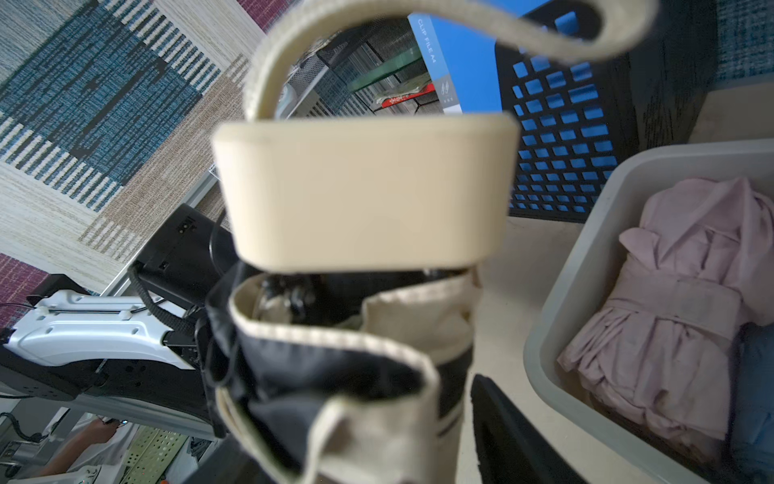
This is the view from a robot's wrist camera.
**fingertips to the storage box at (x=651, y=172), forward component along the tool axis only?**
16.8 centimeters

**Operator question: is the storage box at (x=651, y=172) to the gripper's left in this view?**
no

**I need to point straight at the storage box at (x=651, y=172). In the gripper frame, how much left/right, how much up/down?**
22.5 centimeters to the right and 3.3 centimeters up

